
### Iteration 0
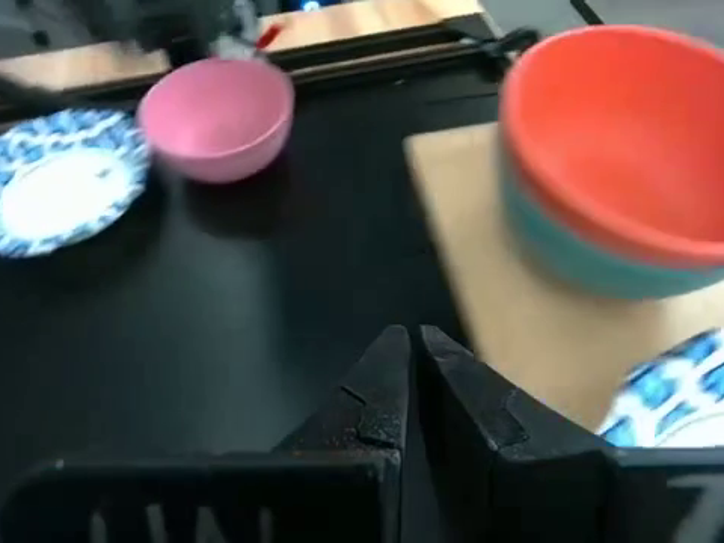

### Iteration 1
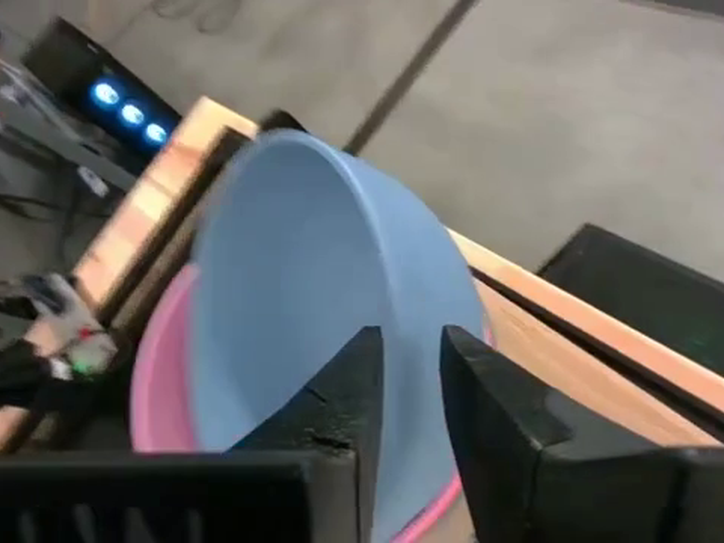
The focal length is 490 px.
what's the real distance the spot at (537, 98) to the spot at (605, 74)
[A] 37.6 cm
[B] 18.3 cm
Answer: B
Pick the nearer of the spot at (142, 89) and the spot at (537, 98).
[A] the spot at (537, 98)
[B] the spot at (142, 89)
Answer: A
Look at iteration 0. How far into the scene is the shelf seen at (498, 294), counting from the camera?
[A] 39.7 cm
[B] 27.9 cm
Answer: B
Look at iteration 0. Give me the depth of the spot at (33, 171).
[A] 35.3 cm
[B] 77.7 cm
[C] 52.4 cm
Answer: C
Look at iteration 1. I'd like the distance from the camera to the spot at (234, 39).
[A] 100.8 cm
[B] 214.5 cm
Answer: B
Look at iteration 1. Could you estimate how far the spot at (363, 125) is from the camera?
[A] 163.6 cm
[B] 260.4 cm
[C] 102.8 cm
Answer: A
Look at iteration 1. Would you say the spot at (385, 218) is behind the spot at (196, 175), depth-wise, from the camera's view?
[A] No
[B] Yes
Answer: A
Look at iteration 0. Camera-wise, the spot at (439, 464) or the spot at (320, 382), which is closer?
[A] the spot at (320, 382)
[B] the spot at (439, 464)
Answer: B
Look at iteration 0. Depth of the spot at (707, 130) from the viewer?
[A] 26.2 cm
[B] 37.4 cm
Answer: A
